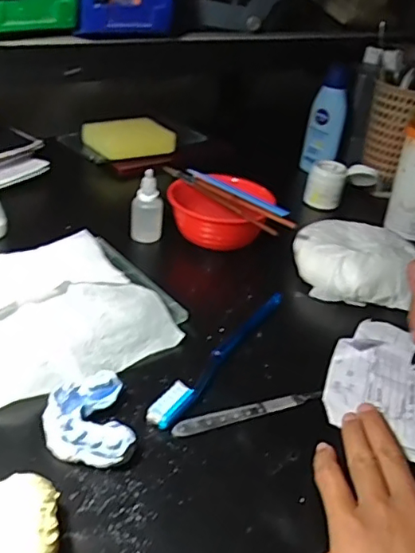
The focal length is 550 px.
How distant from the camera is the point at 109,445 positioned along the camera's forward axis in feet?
1.092

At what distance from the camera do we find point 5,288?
17.62 inches

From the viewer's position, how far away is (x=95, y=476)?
1.099 ft

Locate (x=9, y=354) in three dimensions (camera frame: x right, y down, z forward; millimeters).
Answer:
(-144, 57, 396)

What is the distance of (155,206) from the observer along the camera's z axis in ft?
1.839

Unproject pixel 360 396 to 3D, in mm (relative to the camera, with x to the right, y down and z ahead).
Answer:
(114, 90, 416)

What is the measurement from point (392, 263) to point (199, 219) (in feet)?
0.612

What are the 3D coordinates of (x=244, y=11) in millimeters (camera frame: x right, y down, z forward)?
(44, -320, 659)

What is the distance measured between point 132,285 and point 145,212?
4.45 inches

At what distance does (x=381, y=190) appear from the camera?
28.69 inches

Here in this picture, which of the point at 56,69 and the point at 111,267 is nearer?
the point at 111,267

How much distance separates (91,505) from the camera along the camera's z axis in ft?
1.048

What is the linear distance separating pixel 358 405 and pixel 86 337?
0.207 meters

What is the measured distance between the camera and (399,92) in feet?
2.137

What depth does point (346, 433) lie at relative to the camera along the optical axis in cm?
37.7

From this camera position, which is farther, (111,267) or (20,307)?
(111,267)

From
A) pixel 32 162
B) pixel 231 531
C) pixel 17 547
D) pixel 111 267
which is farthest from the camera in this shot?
pixel 32 162

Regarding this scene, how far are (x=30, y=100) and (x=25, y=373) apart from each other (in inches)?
18.47

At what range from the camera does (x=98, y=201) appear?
721 mm

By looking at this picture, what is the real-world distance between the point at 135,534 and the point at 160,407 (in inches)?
3.36

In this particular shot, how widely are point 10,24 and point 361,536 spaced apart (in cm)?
48.4

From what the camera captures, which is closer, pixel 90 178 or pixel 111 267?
pixel 111 267

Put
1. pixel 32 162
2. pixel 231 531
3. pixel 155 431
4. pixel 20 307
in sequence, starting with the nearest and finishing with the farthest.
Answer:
pixel 231 531
pixel 155 431
pixel 20 307
pixel 32 162
